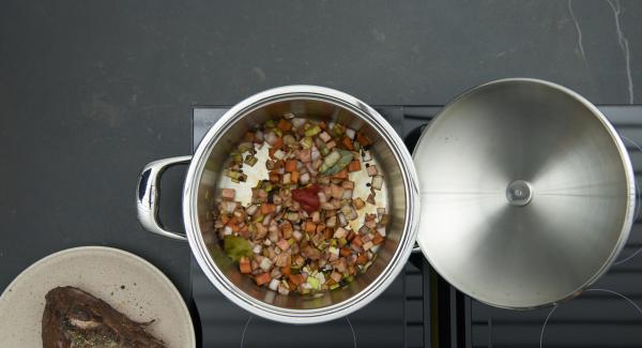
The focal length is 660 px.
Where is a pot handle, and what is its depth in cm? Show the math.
Pixel: (153, 196)
Edges: (152, 232), (158, 160)
Apparent span = √((158 − 152)² + (232 − 160)²) = 72 px
Real span ≈ 8.3 cm
Distance from the camera = focal length × real span ÷ apparent span = 660 × 8.3 ÷ 72 = 76.1 cm
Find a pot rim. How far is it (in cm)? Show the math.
Pixel: (254, 301)
Edges: (213, 284), (388, 125)
Apparent span = √((388 − 213)² + (284 − 125)²) = 236 px
Real span ≈ 25.4 cm
Distance from the camera = focal length × real span ÷ apparent span = 660 × 25.4 ÷ 236 = 71.0 cm
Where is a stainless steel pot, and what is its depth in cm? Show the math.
Pixel: (212, 176)
Edges: (137, 195), (417, 208)
Apparent span = √((417 − 137)² + (208 − 195)²) = 280 px
Real span ≈ 30.8 cm
Distance from the camera = focal length × real span ÷ apparent span = 660 × 30.8 ÷ 280 = 72.6 cm
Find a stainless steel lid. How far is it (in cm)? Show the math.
Pixel: (522, 193)
Edges: (509, 79), (535, 306)
Apparent span = √((535 − 509)² + (306 − 79)²) = 228 px
Real span ≈ 25.2 cm
Distance from the camera = focal length × real span ÷ apparent span = 660 × 25.2 ÷ 228 = 72.9 cm
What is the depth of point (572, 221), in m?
0.720
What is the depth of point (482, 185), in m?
0.735
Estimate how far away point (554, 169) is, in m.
0.722
